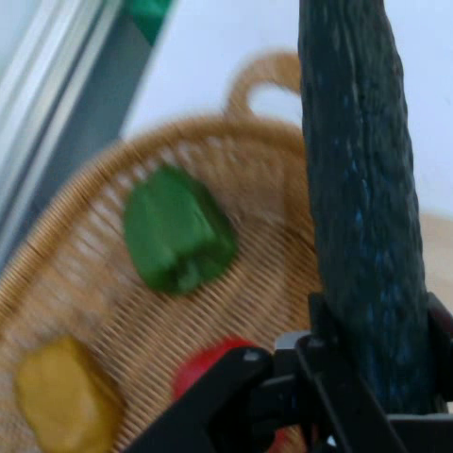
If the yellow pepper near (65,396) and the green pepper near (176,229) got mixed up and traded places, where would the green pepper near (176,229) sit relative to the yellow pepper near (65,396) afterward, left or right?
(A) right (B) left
(B) left
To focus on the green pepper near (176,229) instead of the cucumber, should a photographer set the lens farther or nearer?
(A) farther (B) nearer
(A) farther
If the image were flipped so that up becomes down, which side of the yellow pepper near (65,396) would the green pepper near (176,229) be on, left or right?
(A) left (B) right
(B) right
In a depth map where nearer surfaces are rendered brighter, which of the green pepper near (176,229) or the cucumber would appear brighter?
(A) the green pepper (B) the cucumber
(B) the cucumber
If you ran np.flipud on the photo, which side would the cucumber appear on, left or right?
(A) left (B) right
(B) right
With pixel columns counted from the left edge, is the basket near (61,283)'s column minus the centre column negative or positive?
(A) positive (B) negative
(B) negative
